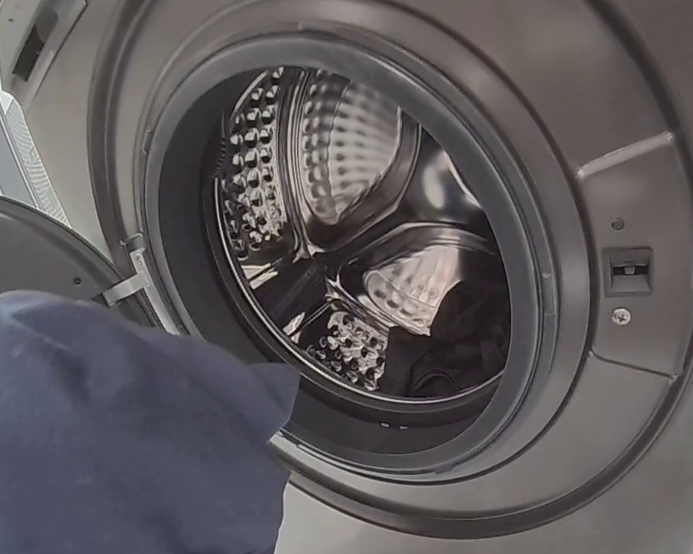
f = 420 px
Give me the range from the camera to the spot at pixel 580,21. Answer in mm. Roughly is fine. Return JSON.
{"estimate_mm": 133}
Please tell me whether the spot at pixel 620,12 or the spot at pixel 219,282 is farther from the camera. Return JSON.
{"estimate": "spot at pixel 219,282"}
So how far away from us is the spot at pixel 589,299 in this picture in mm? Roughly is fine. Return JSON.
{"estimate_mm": 175}
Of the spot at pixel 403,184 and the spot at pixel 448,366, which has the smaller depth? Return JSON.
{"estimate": "spot at pixel 448,366"}
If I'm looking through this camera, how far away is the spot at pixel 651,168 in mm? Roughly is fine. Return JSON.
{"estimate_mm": 139}
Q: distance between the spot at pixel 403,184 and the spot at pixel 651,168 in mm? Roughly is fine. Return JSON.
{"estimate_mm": 382}
